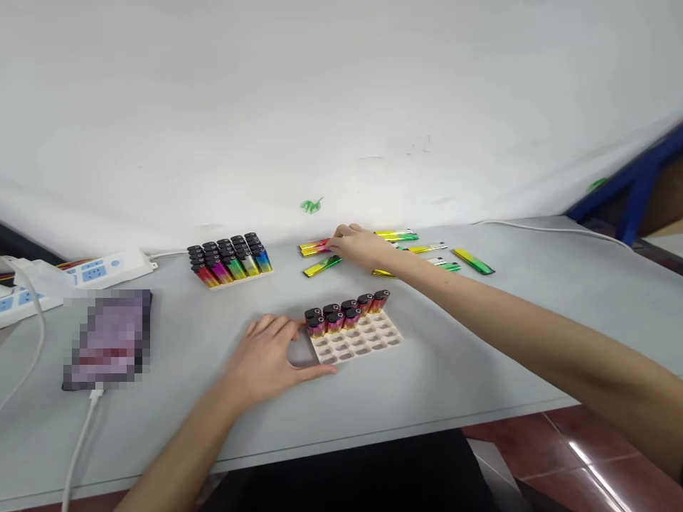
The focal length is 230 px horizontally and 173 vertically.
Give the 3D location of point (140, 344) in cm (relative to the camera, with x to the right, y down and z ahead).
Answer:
(-27.8, 16.3, 27.9)

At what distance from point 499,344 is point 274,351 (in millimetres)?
236

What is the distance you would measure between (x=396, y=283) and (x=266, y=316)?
0.736ft

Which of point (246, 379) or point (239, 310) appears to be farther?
point (239, 310)

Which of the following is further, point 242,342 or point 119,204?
point 119,204

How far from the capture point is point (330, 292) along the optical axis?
14.77 inches

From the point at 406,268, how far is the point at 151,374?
1.308ft

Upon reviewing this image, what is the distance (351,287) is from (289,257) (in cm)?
14.6

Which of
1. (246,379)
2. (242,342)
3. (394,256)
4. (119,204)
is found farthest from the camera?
(119,204)

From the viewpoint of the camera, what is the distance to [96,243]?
0.40m

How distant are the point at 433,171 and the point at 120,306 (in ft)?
1.95

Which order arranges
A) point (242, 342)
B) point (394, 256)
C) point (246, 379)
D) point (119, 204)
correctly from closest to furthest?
point (246, 379), point (242, 342), point (394, 256), point (119, 204)

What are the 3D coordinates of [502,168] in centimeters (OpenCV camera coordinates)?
(28.9, -21.2, 45.6)

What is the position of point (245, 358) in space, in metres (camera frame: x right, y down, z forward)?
(-0.109, 0.154, 0.245)

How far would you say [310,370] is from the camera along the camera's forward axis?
26.3cm

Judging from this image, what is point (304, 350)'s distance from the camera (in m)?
0.30

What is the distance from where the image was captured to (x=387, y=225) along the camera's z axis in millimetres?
512

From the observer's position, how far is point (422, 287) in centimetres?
30.2

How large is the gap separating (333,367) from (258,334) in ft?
0.35

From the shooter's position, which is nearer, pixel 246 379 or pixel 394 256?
pixel 246 379

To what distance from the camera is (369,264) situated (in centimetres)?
33.6

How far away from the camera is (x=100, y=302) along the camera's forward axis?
29.8 centimetres

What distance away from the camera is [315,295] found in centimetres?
37.0
